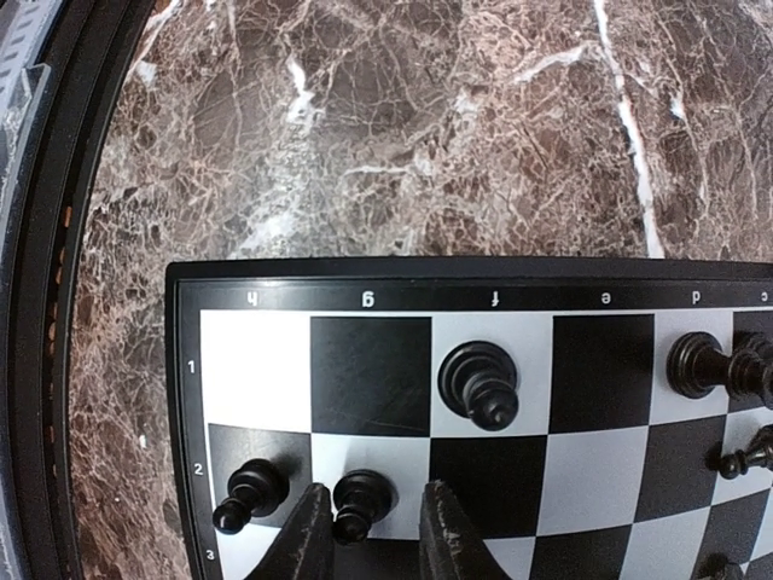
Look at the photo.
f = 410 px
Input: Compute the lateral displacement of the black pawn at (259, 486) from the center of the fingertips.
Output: 3.2 cm to the left
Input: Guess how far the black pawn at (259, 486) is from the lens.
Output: 10.1 cm
